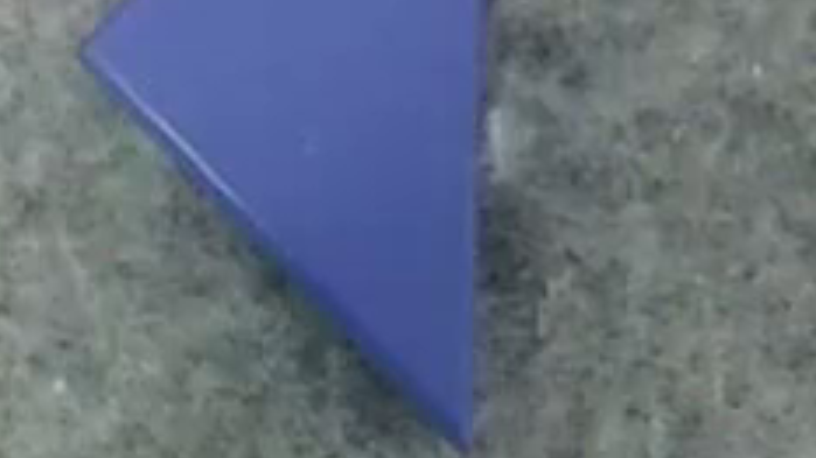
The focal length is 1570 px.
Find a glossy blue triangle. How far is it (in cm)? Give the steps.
Position in the image: (306, 50)
Edges: (93, 35), (485, 49)
Size in pixels = √((485 − 93)² + (49 − 35)²) = 392 px
Actual size ≈ 3.3 cm
Distance from the camera = focal length × actual size ÷ size in pixels = 1570 × 3.3 ÷ 392 = 13.2 cm
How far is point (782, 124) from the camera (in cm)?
14.7
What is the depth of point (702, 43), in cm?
14.6
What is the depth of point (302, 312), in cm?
14.5
